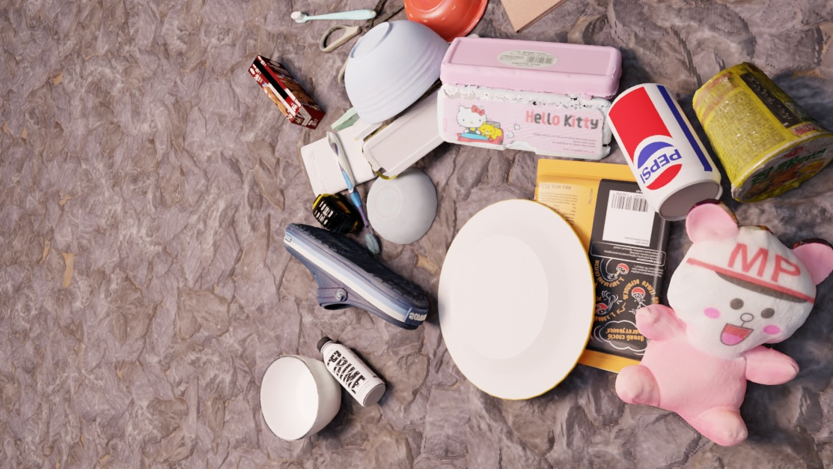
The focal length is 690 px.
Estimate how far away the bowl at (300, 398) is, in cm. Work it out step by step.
Opposite edges: (295, 355), (295, 440)
Actual size ≈ 11.8 cm
Size in pixels = 440 - 355 = 85 px
Distance = focal length · actual size / size in pixels = 690 · 11.8 / 85 = 95.8 cm
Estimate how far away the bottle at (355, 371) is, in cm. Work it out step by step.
Opposite edges: (320, 339), (380, 400)
Actual size ≈ 11.6 cm
Size in pixels = √((380 - 320)² + (400 - 339)²) = 86 px
Distance = focal length · actual size / size in pixels = 690 · 11.6 / 86 = 93.1 cm
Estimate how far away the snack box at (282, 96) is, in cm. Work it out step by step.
Opposite edges: (254, 58), (316, 127)
Actual size ≈ 14.3 cm
Size in pixels = √((316 - 254)² + (127 - 58)²) = 93 px
Distance = focal length · actual size / size in pixels = 690 · 14.3 / 93 = 106.1 cm
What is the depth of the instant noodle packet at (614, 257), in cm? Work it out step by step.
Opposite edges: (556, 159), (617, 372)
Actual size ≈ 24.3 cm
Size in pixels = √((617 - 556)² + (372 - 159)²) = 222 px
Distance = focal length · actual size / size in pixels = 690 · 24.3 / 222 = 75.5 cm
